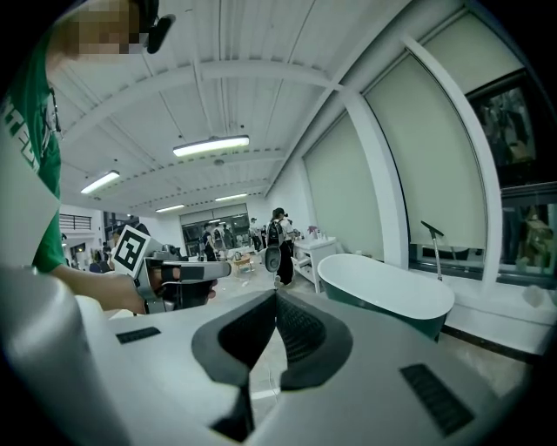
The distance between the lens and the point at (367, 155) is 1.16 metres.
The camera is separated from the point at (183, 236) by 4.42 metres.
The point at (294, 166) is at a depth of 2.86 metres.
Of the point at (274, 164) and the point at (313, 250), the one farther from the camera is the point at (274, 164).
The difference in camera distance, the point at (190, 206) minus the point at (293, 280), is 1.85 metres.
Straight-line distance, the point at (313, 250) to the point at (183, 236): 4.88 metres.
